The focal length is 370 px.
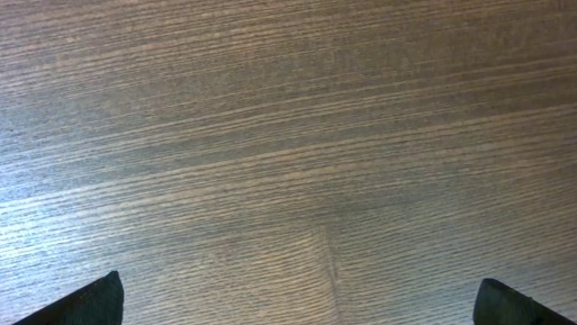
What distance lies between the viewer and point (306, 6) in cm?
20.4

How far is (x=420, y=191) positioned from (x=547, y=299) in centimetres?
9.7

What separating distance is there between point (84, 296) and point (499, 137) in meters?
0.212

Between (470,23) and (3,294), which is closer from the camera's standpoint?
(3,294)

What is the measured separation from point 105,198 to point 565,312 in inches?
10.35

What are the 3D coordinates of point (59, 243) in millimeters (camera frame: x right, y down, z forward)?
(-118, 42, 190)

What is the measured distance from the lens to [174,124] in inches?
7.73

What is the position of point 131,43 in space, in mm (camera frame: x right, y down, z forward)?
(-84, -64, 197)

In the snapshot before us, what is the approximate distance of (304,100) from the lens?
201 millimetres

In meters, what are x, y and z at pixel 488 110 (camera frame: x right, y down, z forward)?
(0.116, -0.030, 0.206)

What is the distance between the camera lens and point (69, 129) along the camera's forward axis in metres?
0.193

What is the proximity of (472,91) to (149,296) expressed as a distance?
211 mm

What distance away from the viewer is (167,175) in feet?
0.639

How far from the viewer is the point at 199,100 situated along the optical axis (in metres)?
0.198

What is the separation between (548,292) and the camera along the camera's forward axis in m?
0.202

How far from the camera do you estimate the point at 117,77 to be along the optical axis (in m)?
0.196

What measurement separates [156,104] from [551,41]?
0.231 meters

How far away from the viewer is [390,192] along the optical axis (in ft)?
0.657

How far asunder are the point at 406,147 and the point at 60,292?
19.8 centimetres
